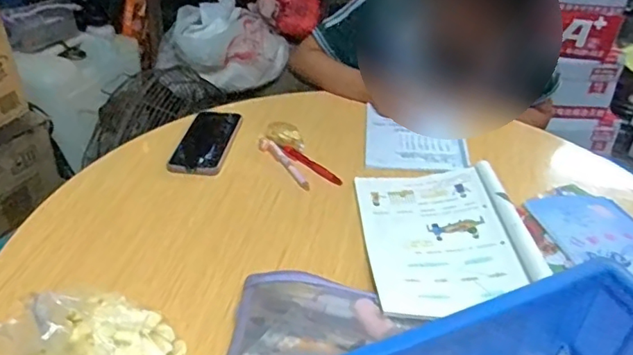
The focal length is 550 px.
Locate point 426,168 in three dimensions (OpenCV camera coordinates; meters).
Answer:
(0.167, -0.014, 0.831)

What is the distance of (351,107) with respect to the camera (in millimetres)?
1003

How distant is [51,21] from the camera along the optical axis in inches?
52.93

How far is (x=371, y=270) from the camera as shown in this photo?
2.148 feet

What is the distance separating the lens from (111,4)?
1.488 meters

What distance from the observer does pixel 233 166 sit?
2.732 feet

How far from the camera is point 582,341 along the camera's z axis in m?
0.539

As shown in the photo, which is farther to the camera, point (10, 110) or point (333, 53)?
point (333, 53)

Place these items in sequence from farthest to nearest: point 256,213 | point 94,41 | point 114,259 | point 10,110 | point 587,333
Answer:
point 94,41, point 10,110, point 256,213, point 114,259, point 587,333

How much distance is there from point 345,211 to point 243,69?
81.8 cm

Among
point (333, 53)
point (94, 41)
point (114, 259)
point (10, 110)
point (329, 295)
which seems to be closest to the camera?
point (329, 295)

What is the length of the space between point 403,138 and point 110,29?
3.196 ft

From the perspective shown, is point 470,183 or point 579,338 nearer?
point 579,338

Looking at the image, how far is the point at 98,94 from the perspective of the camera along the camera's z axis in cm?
140.6

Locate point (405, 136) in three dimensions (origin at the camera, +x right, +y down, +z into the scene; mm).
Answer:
(149, -69, 916)

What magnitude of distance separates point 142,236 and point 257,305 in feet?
0.686

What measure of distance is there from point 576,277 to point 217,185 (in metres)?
0.498

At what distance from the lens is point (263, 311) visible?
0.593 metres

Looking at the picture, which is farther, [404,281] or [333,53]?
[333,53]

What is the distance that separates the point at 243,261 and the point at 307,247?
0.272 ft

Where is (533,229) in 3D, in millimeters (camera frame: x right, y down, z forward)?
(274, 65, 692)

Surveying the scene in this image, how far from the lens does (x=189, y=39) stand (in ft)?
4.721

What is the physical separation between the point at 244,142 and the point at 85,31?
0.810m
